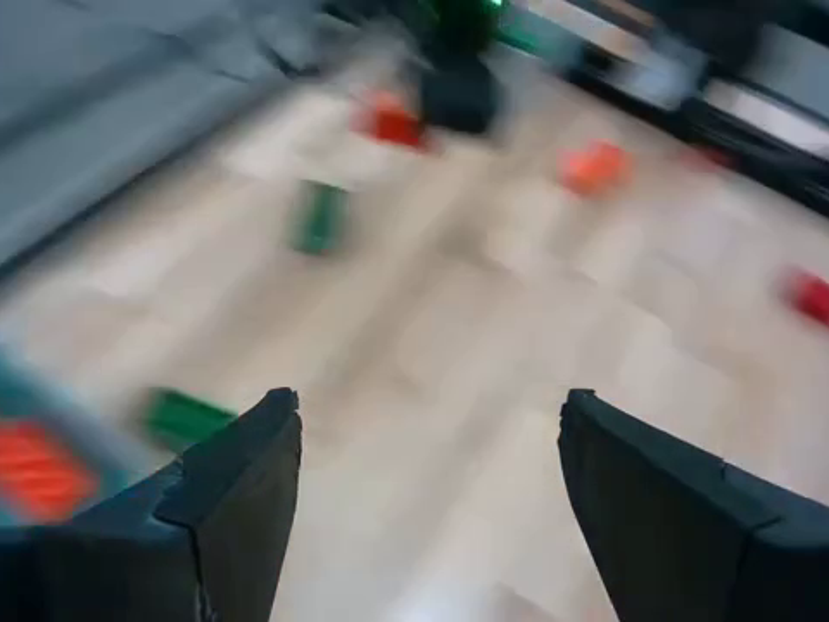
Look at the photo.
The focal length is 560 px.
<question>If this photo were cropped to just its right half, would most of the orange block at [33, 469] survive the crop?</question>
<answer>no</answer>
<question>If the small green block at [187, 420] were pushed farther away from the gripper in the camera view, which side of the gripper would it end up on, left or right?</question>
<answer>left</answer>
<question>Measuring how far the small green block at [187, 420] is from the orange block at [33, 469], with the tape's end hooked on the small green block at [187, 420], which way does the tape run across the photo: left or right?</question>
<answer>left</answer>
